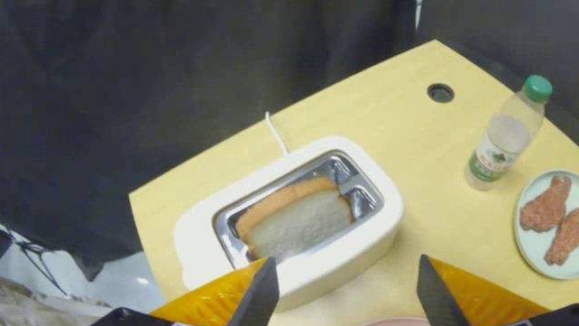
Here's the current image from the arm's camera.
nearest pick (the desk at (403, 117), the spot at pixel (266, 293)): spot at pixel (266, 293)
